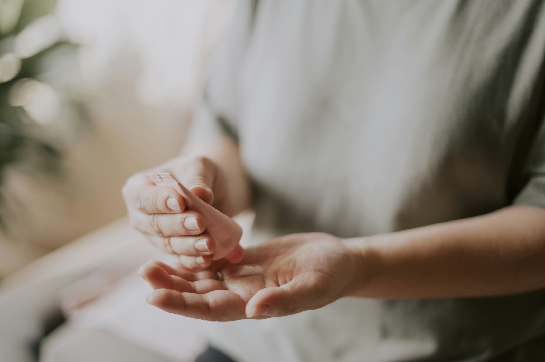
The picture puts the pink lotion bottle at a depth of 31.9cm.
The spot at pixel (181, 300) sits 26.7cm from the camera.
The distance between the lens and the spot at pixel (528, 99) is 33.7cm.
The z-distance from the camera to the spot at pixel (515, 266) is 34.8cm.
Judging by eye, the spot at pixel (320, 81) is 41.8cm from the camera.
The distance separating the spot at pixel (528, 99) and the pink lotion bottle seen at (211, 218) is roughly 27.0cm.
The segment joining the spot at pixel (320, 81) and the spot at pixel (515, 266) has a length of 24.0cm.
